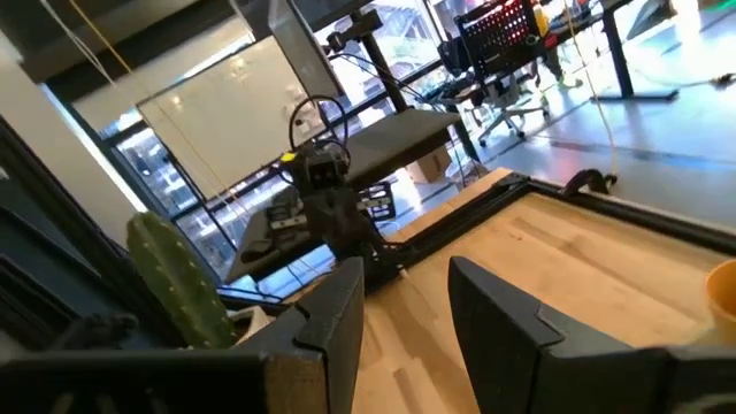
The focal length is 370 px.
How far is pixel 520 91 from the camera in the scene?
11.055ft

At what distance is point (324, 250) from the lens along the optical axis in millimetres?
1046

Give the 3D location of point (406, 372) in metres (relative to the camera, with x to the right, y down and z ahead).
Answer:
(0.042, 0.229, 0.516)

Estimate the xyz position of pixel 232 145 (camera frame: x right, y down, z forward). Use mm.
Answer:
(-1198, -517, 3094)

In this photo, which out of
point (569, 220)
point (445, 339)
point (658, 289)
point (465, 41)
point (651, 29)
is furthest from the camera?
point (651, 29)

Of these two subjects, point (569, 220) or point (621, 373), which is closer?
point (621, 373)

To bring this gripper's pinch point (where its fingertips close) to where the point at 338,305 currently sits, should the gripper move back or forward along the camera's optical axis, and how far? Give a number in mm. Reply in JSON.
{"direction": "back", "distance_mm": 36}

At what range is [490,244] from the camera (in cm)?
68.0

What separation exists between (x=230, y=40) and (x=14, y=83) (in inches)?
64.99

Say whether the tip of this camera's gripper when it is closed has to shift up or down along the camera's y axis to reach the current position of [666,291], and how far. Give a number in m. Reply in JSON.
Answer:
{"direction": "down", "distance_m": 0.079}

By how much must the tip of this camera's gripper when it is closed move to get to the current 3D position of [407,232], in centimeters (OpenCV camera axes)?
(6.2, 4.0, 75.4)

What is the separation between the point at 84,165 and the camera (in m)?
3.075

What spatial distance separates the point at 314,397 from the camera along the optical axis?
51 mm

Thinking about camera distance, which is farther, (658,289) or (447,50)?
(447,50)

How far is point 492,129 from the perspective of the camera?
3.481m

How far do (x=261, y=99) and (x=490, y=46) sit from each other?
6.046 ft

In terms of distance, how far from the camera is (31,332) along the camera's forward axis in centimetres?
223.5

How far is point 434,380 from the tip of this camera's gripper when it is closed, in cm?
42.8

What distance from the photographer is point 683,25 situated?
3.580 m

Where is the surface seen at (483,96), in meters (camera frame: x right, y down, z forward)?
(0.721, -0.749, 2.494)

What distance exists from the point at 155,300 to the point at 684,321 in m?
0.761

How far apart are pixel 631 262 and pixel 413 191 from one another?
2.892m

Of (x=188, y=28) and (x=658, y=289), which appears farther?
(x=188, y=28)

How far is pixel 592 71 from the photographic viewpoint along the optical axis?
11.105 feet

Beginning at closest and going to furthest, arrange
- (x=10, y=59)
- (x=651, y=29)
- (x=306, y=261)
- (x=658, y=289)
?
(x=658, y=289) < (x=306, y=261) < (x=10, y=59) < (x=651, y=29)

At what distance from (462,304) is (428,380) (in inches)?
17.47

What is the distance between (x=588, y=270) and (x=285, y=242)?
2.506ft
